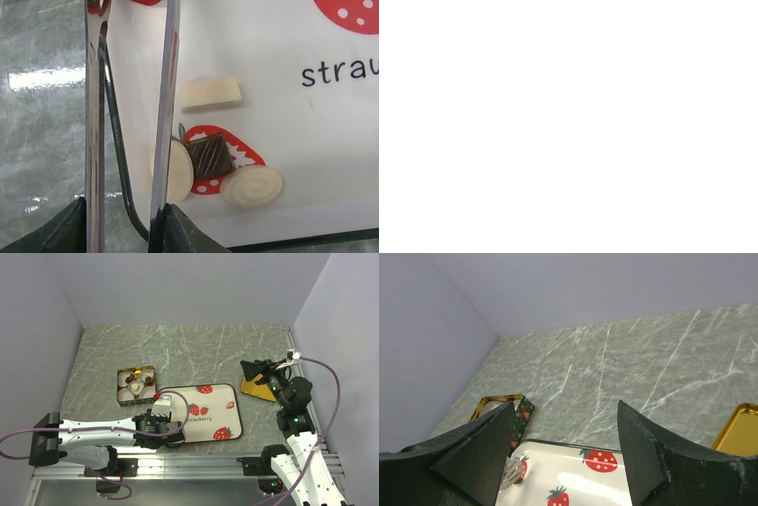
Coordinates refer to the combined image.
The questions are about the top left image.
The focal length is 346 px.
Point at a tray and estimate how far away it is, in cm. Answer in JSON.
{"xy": [352, 157], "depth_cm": 21.9}
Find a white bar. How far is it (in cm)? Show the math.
Pixel: (211, 93)
Opposite edges: (179, 97), (239, 88)
Size in the image = sqrt((239 - 179)^2 + (97 - 88)^2) = 61 px
Physical size ≈ 3.5 cm
Distance from the camera = focal length * physical size / size in the image = 346 * 3.5 / 61 = 19.9 cm
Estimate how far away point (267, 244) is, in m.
0.220
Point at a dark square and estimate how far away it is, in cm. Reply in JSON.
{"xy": [210, 154], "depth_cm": 21.5}
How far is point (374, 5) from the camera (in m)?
0.208
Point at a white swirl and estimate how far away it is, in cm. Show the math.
Pixel: (252, 186)
Opposite edges: (220, 190), (283, 182)
Size in the image = sqrt((283 - 220)^2 + (190 - 182)^2) = 64 px
Physical size ≈ 4.0 cm
Distance from the camera = focal length * physical size / size in the image = 346 * 4.0 / 64 = 21.6 cm
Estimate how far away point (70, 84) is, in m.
0.236
